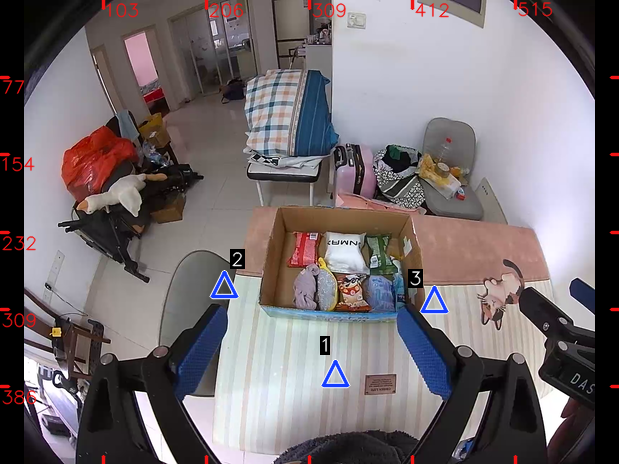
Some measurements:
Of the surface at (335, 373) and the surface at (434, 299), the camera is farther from the surface at (434, 299).
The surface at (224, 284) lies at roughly fifty-seven centimetres from the camera.
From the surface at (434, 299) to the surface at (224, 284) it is fifty-eight centimetres.
